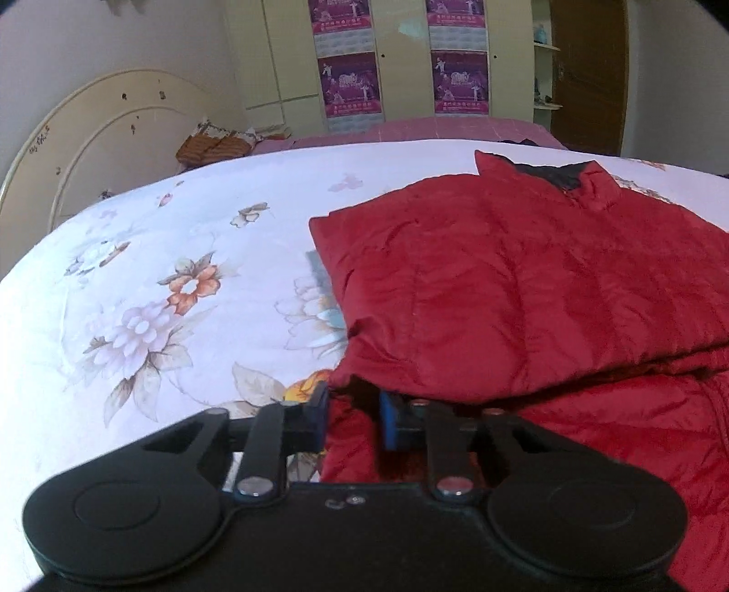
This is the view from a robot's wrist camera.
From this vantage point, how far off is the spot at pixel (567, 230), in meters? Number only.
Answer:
0.201
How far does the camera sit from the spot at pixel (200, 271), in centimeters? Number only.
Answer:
26.2
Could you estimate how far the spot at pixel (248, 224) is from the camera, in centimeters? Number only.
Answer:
31.5
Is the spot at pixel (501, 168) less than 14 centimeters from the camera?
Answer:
no
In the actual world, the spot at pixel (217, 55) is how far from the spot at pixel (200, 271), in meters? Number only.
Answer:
2.110
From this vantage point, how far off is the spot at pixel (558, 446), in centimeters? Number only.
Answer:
7.2
